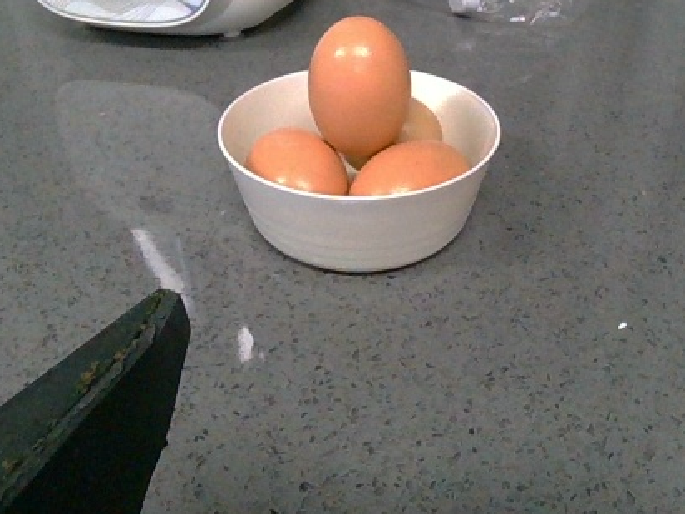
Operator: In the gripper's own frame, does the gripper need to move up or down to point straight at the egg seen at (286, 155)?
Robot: Down.
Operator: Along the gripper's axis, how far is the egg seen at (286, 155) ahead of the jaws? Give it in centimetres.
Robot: 16.0 centimetres.
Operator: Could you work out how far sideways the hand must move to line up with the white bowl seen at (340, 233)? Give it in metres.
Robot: Left 0.027 metres.
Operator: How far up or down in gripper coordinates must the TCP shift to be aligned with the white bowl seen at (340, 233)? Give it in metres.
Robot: Down 0.078 metres.
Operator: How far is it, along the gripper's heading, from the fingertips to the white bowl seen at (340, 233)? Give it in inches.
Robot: 5.0 inches.
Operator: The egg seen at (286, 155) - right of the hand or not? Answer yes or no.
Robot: No.
